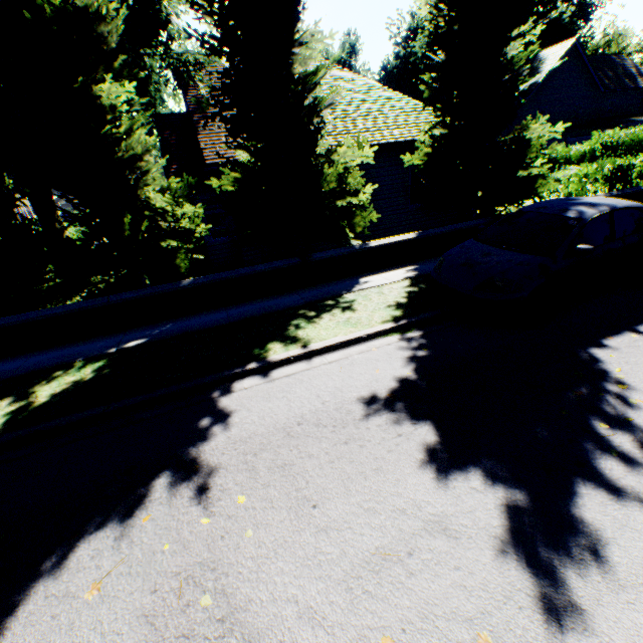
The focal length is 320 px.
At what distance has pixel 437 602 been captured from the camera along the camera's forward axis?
221 centimetres

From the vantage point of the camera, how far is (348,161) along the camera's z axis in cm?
864

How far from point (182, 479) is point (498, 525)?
9.95 feet

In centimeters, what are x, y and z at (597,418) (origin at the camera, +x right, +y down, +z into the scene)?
(297, 105, 347)

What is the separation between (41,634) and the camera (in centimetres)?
232

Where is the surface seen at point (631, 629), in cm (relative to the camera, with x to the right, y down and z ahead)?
(190, 188, 197)

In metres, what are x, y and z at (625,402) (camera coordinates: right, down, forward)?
(3.42, 0.91, 3.62)

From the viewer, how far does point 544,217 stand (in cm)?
590

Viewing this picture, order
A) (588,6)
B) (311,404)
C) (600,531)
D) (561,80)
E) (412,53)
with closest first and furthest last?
(600,531) → (311,404) → (561,80) → (588,6) → (412,53)

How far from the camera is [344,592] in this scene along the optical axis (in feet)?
7.63

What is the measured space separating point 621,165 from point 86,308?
1793 cm

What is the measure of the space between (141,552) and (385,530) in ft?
6.91

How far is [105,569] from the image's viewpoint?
2.68m

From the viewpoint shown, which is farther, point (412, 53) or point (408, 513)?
point (412, 53)

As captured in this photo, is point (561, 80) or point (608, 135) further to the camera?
point (561, 80)

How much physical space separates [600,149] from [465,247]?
74.8 ft

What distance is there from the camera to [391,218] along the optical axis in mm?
13312

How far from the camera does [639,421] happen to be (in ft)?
11.0

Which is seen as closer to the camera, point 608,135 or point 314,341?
point 314,341

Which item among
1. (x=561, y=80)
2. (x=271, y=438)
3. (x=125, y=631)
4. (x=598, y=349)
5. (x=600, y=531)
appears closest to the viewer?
(x=125, y=631)

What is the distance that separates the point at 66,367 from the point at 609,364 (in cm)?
871

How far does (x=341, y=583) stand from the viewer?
2379 millimetres

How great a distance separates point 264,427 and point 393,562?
6.74ft
